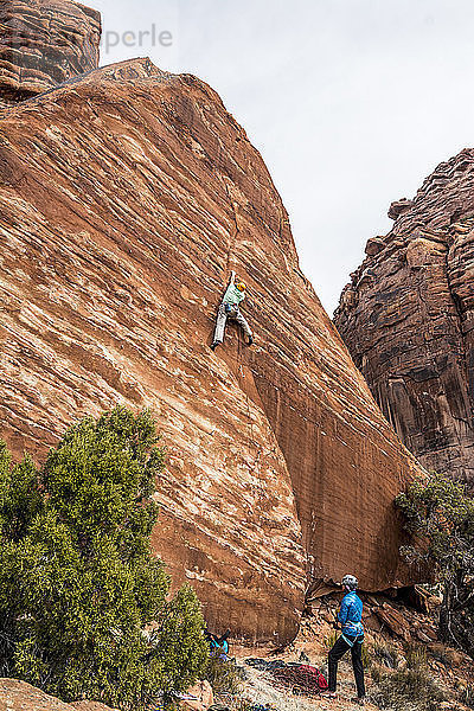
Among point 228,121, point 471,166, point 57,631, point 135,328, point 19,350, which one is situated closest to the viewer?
point 57,631

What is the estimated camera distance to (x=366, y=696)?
8.40 meters

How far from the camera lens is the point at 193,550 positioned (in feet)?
29.1

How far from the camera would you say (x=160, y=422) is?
30.4 ft

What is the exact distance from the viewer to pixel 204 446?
32.7 feet

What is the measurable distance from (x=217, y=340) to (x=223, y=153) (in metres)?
6.97

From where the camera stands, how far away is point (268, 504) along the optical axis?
11008mm

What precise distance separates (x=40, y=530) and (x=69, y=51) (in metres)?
27.6

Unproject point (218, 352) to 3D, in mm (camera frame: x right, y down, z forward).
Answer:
(-427, -69, 11578)

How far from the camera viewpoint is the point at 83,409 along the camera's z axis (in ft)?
26.2

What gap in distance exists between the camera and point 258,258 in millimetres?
14703

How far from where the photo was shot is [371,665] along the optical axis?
1061 centimetres

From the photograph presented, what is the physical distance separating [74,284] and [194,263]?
376cm

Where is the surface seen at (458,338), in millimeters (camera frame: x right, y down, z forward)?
(16858, -1311, 38031)

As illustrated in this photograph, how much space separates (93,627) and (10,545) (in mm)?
1065

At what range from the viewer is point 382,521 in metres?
14.8

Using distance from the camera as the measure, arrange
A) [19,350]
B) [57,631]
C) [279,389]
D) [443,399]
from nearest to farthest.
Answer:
[57,631], [19,350], [279,389], [443,399]

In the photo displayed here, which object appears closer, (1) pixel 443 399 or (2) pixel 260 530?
(2) pixel 260 530

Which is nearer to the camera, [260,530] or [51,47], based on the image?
[260,530]

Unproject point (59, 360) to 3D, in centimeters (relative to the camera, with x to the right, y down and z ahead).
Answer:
(-286, 9, 805)

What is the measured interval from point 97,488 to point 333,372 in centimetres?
1116

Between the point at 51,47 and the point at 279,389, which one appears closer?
the point at 279,389

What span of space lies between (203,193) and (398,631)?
13557mm
